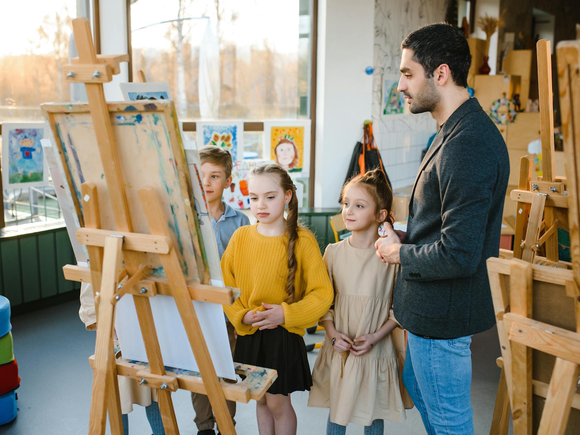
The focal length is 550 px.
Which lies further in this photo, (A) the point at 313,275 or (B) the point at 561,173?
(B) the point at 561,173

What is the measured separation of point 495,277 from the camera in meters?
1.24

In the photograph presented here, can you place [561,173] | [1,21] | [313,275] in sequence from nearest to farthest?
[313,275]
[1,21]
[561,173]

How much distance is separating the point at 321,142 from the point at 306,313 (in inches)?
120

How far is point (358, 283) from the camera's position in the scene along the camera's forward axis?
6.04ft

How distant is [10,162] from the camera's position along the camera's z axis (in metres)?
3.70

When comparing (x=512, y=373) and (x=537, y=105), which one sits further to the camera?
(x=537, y=105)

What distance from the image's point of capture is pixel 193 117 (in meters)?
4.24

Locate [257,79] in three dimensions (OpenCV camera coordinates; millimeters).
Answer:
(-267, -1127, 4496)

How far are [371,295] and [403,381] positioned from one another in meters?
0.29

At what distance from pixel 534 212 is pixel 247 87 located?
10.1 ft

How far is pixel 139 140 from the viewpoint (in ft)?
4.35

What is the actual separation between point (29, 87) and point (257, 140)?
5.69ft

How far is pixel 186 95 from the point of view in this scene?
166 inches

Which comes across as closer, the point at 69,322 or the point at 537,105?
the point at 69,322

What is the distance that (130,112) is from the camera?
4.27 ft

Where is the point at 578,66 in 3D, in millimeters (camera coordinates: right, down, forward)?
(484, -254, 933)

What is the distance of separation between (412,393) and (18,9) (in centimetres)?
353

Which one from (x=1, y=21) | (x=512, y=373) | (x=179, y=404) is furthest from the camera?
(x=1, y=21)

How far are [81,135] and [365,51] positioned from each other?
145 inches

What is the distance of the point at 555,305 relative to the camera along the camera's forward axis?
1146 millimetres

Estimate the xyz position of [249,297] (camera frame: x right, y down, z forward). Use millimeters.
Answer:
(-132, 263, 1807)

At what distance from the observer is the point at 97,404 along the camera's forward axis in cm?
133
